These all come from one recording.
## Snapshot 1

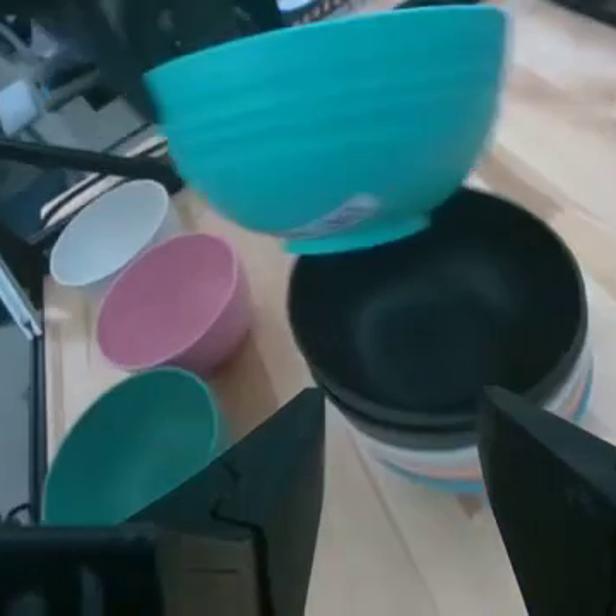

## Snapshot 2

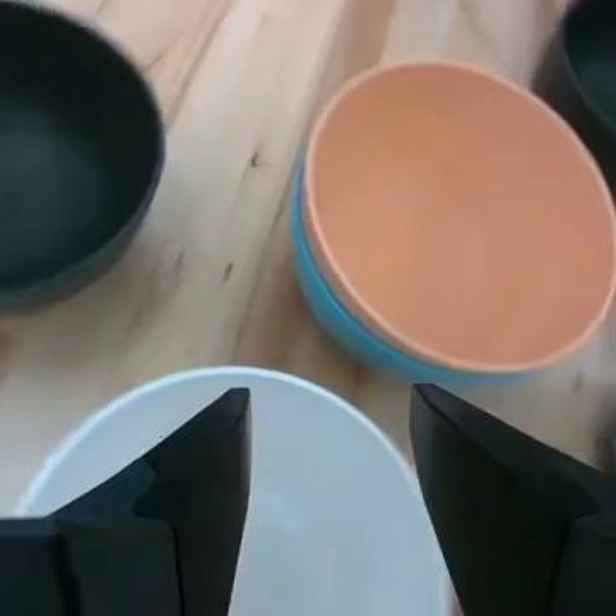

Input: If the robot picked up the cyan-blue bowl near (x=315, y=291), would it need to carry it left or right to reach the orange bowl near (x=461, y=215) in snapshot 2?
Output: right
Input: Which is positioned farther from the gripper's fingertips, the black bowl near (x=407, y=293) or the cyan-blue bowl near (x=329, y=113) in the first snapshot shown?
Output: the black bowl
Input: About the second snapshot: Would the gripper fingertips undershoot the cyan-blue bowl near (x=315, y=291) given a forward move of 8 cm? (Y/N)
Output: Y
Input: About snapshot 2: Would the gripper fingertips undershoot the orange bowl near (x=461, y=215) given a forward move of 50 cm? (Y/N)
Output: N
